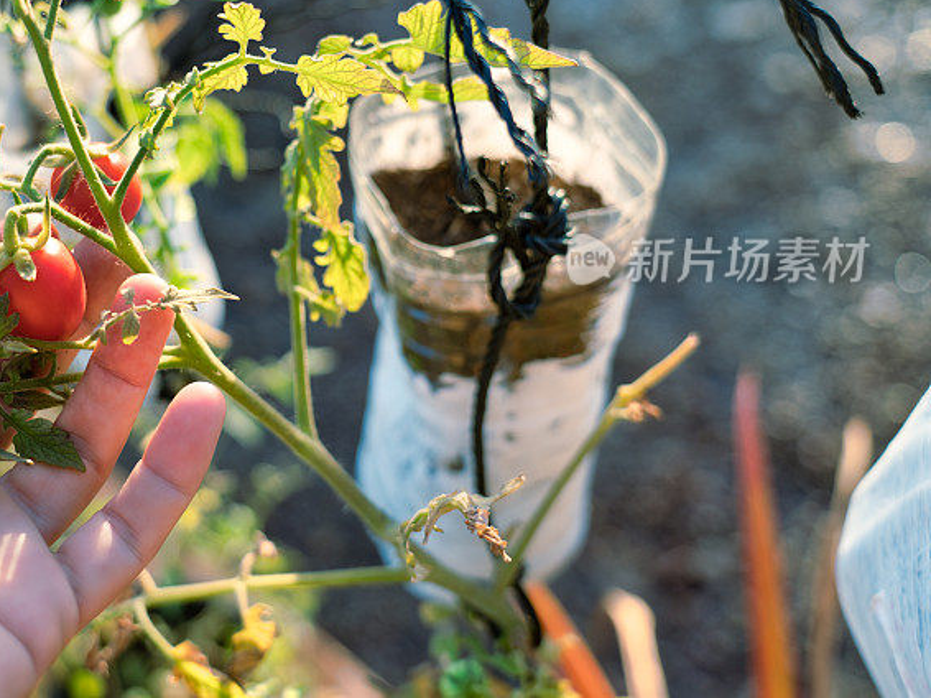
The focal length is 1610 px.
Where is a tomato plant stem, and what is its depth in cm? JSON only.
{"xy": [278, 583], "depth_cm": 47.0}
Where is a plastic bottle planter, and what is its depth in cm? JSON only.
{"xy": [463, 310], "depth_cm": 49.4}
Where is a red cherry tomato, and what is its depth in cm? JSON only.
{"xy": [46, 293], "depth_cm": 43.5}
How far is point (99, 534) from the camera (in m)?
0.48
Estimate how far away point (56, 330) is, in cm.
44.5
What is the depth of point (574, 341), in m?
0.51
